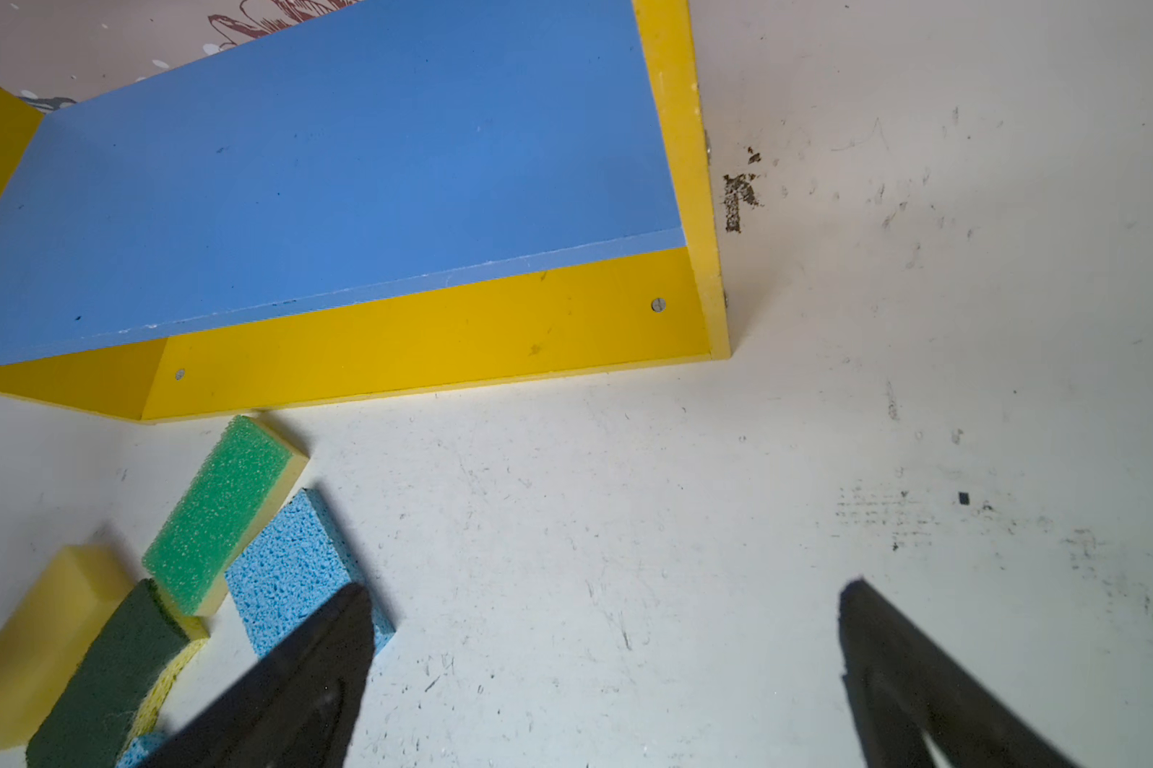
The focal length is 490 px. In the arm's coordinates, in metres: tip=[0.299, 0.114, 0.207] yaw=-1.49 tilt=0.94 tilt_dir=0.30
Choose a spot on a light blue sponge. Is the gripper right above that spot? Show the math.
Light blue sponge: at (298, 564)
Spot straight below the gripper: (702, 583)
Gap right in the image ≈ -0.264 m
Gap up in the image ≈ 0.010 m
Image right, in the arm's axes = (cos(yaw), sin(yaw)) = (cos(-1.49), sin(-1.49)) = (0.081, -0.997)
Image up, in the arm's axes = (-sin(yaw), cos(yaw)) = (0.997, 0.081)
Move = gap right × image right + gap up × image up = -0.264 × (0.081, -0.997) + 0.010 × (0.997, 0.081) = (-0.011, 0.264) m
New position = tip + move = (0.299, 0.114) + (-0.011, 0.264) = (0.288, 0.378) m
Distance to move = √((-0.011)² + 0.264²) = 0.264 m
Lined up (within 0.02 m)? 0.264 ≥ 0.02, so no
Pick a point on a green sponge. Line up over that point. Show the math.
Green sponge: at (254, 465)
Spot straight below the gripper: (702, 583)
Gap right in the image ≈ -0.317 m
Gap up in the image ≈ 0.073 m
Image right, in the arm's axes = (cos(yaw), sin(yaw)) = (cos(-1.49), sin(-1.49)) = (0.081, -0.997)
Image up, in the arm's axes = (-sin(yaw), cos(yaw)) = (0.997, 0.081)
Move = gap right × image right + gap up × image up = -0.317 × (0.081, -0.997) + 0.073 × (0.997, 0.081) = (0.047, 0.322) m
New position = tip + move = (0.299, 0.114) + (0.047, 0.322) = (0.346, 0.436) m
Distance to move = √(0.047² + 0.322²) = 0.325 m
Lined up to begin with (within 0.02 m)? 0.325 ≥ 0.02, so no
